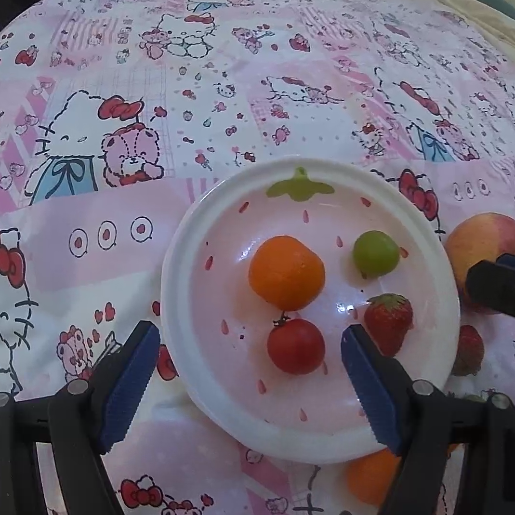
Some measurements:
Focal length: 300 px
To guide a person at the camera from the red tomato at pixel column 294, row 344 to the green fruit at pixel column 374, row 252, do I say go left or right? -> right
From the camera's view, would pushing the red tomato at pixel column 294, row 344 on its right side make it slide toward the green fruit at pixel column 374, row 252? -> no
